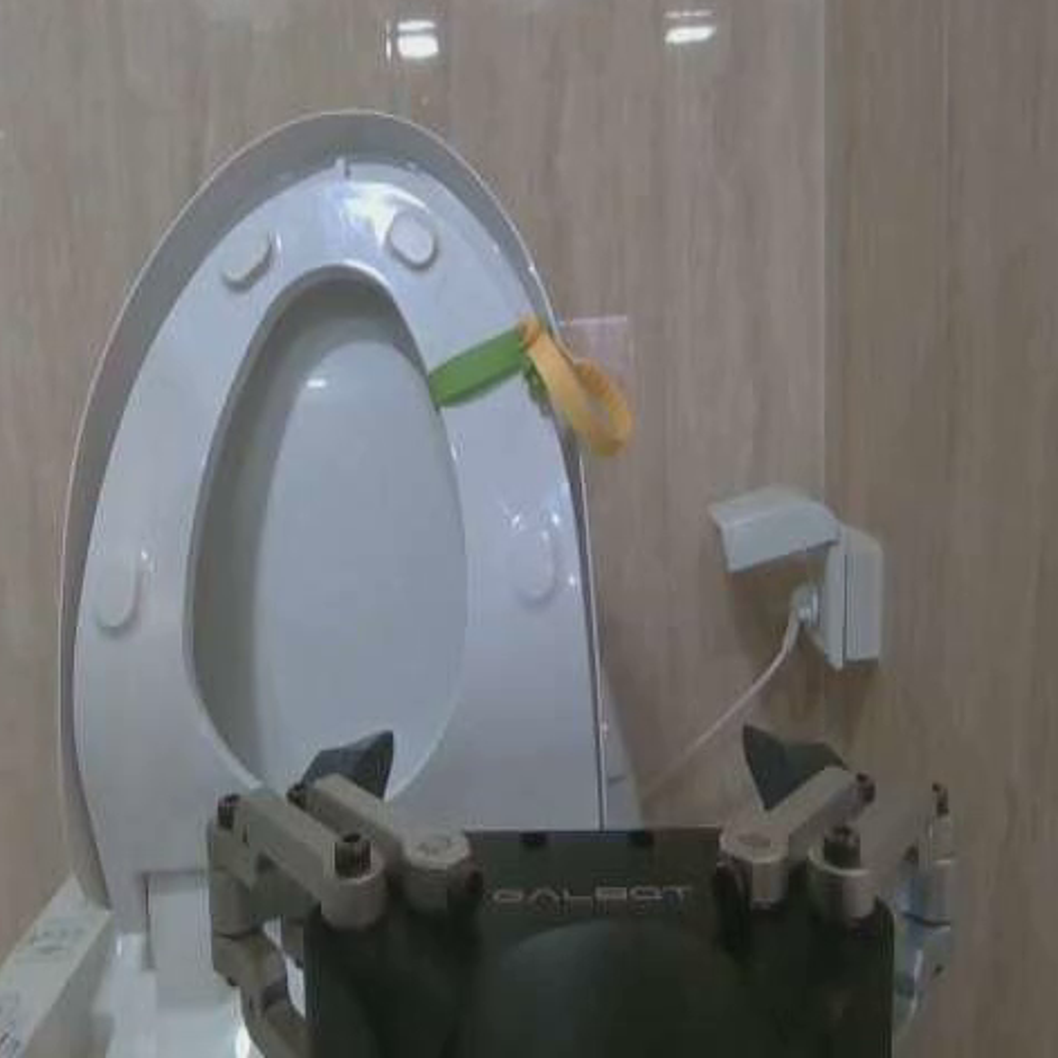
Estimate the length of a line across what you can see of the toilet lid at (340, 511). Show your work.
Actual span ≈ 36.4 cm
Edges: (67, 533), (575, 493)
Apparent span = √((575 − 67)² + (533 − 493)²) = 510 px
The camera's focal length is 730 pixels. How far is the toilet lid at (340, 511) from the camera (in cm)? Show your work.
Depth = focal length × actual span ÷ apparent span = 730 × 36.4 ÷ 510 = 52.1 cm
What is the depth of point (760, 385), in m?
0.801
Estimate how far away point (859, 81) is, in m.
0.774
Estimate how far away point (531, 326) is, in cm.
51.4
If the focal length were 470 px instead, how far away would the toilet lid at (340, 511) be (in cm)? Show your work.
Depth = focal length × actual span ÷ apparent span = 470 × 36.4 ÷ 510 = 33.5 cm
